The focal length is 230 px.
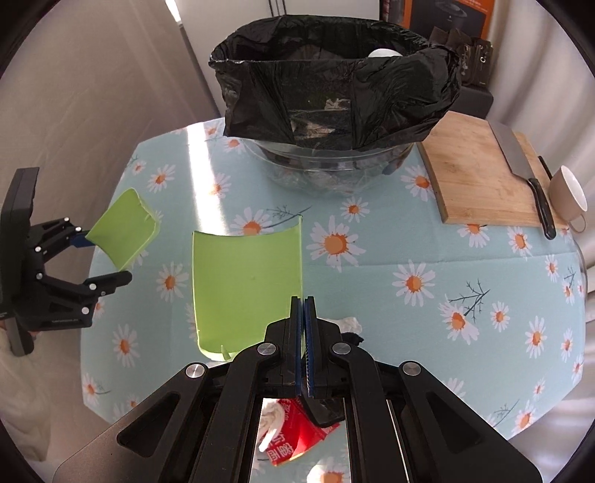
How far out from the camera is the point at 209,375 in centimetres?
6.4

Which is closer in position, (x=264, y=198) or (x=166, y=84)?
(x=264, y=198)

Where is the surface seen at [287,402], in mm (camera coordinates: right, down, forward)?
(-9, 157, 193)

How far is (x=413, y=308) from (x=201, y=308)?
0.696 ft

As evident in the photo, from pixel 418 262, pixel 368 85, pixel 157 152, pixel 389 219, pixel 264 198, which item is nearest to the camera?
pixel 368 85

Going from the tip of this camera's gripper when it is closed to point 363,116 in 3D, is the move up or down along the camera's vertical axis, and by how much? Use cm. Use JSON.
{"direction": "up", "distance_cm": 13.1}

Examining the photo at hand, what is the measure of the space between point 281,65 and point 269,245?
0.411 ft

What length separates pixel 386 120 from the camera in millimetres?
146

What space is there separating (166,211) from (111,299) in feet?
0.57

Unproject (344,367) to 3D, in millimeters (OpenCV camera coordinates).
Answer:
(17, 41, 70)

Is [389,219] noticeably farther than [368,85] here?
Yes

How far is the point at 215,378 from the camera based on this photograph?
6.7 centimetres

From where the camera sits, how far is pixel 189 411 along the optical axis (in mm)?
46

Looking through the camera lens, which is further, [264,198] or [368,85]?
[264,198]

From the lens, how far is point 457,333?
0.666 ft

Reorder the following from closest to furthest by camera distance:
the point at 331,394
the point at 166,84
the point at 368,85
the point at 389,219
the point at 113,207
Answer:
the point at 331,394, the point at 368,85, the point at 113,207, the point at 389,219, the point at 166,84

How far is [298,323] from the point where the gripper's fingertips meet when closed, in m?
0.03

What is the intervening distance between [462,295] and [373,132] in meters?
0.21

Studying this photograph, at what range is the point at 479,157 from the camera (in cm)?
26.8

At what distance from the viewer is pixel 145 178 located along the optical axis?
359mm

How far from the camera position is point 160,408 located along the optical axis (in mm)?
46

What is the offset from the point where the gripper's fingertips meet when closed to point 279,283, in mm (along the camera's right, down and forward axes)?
(-12, -13, 19)

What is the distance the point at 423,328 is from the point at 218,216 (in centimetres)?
29.2

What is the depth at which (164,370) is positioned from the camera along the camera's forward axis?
0.743 feet

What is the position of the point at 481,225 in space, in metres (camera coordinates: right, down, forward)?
(0.264, -0.030, 0.246)

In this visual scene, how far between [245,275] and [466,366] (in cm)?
26.6

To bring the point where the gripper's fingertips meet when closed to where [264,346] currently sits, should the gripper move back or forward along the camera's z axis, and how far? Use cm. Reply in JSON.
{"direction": "back", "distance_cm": 5.2}
